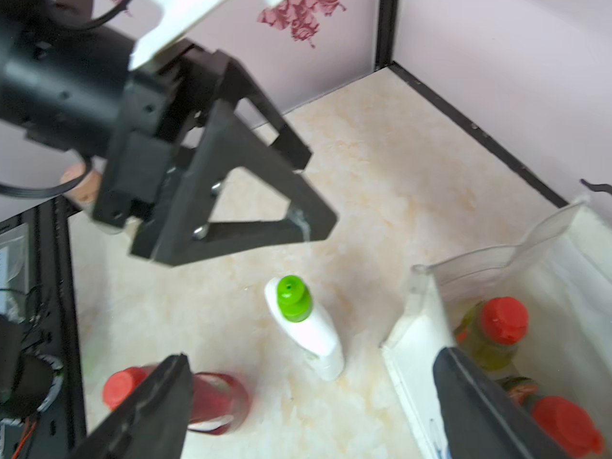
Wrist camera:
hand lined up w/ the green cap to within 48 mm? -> no
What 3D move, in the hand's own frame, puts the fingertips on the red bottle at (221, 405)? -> 90 mm left, 225 mm down and 127 mm forward
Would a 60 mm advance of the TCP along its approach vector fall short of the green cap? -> yes
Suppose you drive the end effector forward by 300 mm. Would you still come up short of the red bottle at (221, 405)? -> no
